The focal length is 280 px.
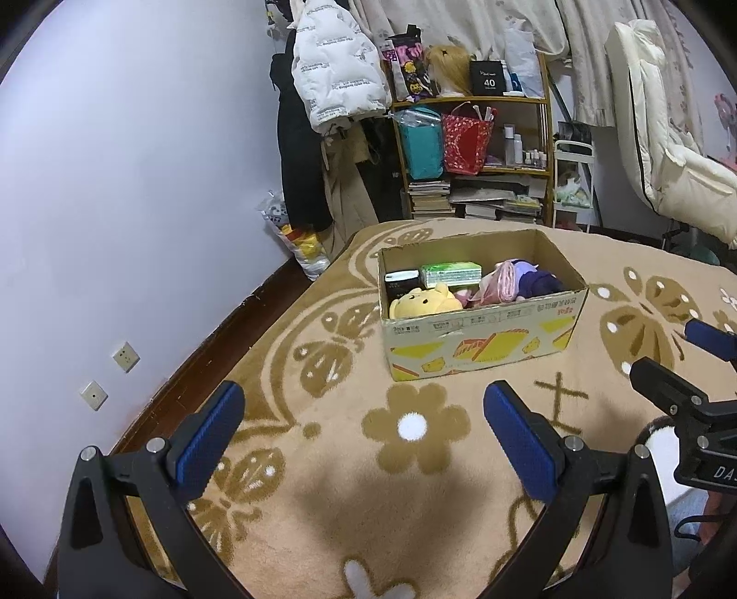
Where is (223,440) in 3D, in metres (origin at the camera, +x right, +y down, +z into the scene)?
(-0.048, 0.048, 0.080)

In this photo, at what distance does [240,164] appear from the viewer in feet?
3.503

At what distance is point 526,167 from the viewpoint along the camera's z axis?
98.8 centimetres

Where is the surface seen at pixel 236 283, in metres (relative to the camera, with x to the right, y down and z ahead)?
(-0.578, -0.079, 1.196)

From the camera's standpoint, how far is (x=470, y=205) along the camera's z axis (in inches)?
47.01

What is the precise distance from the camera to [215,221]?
40.73 inches

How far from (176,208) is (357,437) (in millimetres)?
1042

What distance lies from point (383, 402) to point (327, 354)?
12.8 centimetres

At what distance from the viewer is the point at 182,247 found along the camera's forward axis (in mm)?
924

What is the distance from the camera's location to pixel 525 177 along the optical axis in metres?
1.051

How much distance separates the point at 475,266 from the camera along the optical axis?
34.6 centimetres

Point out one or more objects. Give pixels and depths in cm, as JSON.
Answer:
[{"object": "yellow plush", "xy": [422, 302], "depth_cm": 32.2}, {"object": "box", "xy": [484, 341], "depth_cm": 29.3}, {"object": "green pack", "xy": [452, 274], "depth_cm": 34.6}]

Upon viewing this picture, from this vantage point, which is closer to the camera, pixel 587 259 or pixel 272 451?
pixel 272 451

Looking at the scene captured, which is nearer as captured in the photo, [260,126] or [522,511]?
[522,511]

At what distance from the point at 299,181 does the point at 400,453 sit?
3.602 feet

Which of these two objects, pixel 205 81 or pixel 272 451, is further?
pixel 205 81

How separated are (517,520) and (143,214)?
1.213m

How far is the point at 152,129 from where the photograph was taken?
67.5cm
